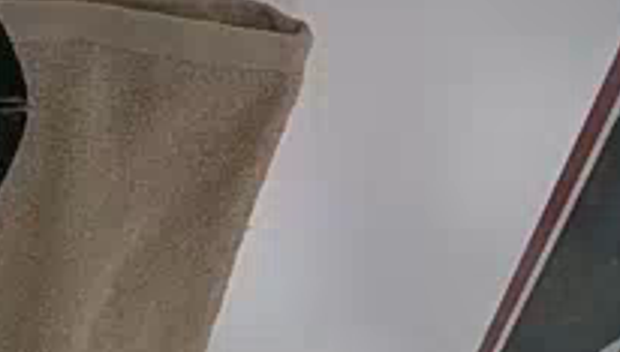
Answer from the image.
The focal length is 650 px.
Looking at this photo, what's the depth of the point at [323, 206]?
43cm
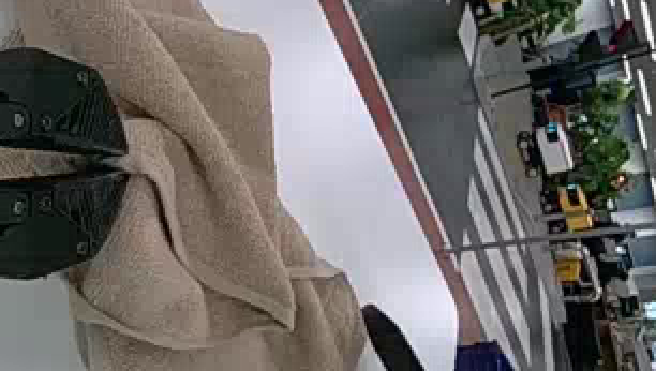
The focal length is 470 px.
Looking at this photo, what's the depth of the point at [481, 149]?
595cm
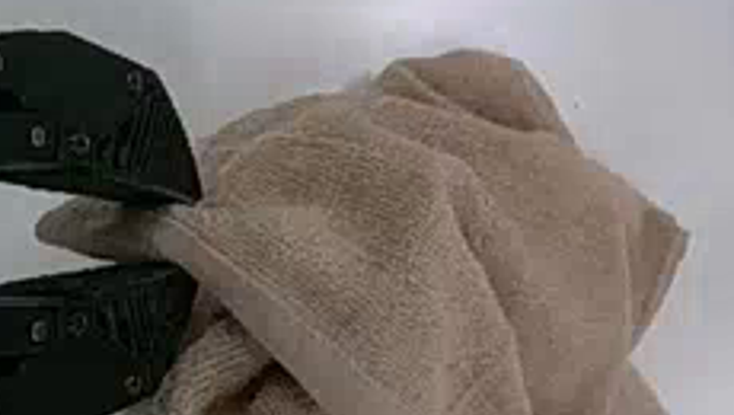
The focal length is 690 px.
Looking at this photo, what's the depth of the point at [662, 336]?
42cm
